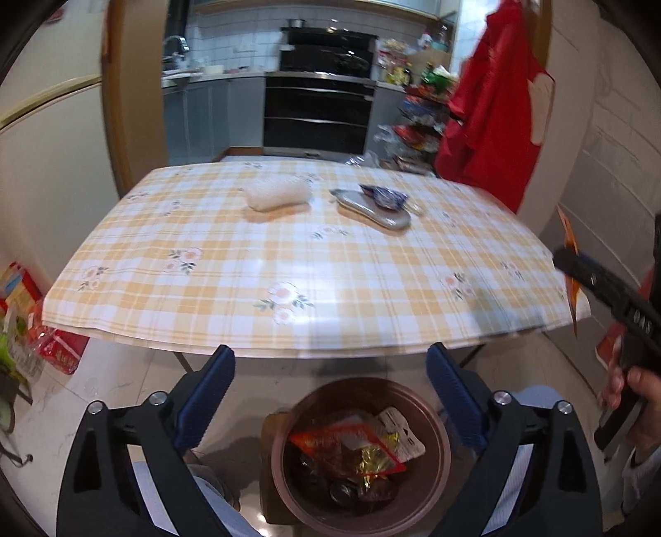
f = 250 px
1. Which of these is closer to the viewer: the spot at pixel <511, 112> or the round bin at pixel <438, 421>?
The round bin at pixel <438, 421> is closest.
2. Of the two, the table at pixel <289, 256> and the spot at pixel <359, 309>, which is closest to the camera?
Looks like the spot at pixel <359, 309>.
3. Which is the far one, the spot at pixel <443, 443> or the spot at pixel <543, 265>?
The more distant is the spot at pixel <543, 265>.
